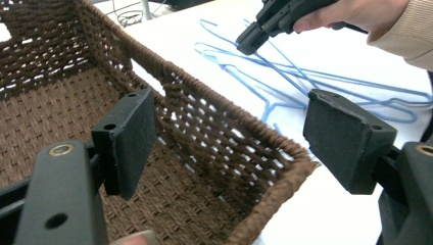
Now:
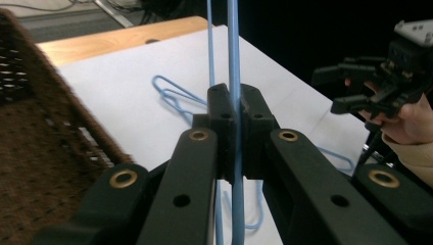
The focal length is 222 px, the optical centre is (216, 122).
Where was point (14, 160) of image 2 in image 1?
[87, 109]
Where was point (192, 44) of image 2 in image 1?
[227, 15]
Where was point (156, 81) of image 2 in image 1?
[197, 46]
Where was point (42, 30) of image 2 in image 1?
hidden
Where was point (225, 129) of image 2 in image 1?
on the gripper
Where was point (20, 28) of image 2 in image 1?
out of view
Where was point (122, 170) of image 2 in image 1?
on the gripper
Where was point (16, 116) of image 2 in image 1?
[86, 80]
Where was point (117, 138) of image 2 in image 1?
hidden
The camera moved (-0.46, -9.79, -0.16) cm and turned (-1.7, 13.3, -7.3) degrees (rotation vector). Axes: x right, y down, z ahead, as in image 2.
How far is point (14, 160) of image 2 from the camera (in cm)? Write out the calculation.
Match in image 1: (87, 109)
Lens distortion: small
With the camera's turn undone = (87, 109) rotated by (1.7, -13.3, 7.3) degrees = (9, 76)
Disparity in y = 76 - 160 = -84 px
Pixels from centre = 76 - 122 = -46 px
Depth = (focal length × move down - pixels from centre × move ahead) / disparity = (222 × (-9.79) - (-46) × (-0.16)) / (-84) = (-2173.38 - 7.36) / (-84) = -2180.74 / (-84) = 26.0 cm
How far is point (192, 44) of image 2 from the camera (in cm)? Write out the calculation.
Match in image 1: (227, 15)
Lens distortion: small
With the camera's turn undone = (227, 15) rotated by (1.7, -13.3, 7.3) degrees = (189, 5)
Disparity in y = 5 - 44 = -39 px
Pixels from centre = 5 - 122 = -117 px
Depth = (focal length × move down - pixels from centre × move ahead) / disparity = (222 × (-9.79) - (-117) × (-0.16)) / (-39) = (-2173.38 - 18.72) / (-39) = -2192.1 / (-39) = 56.2 cm
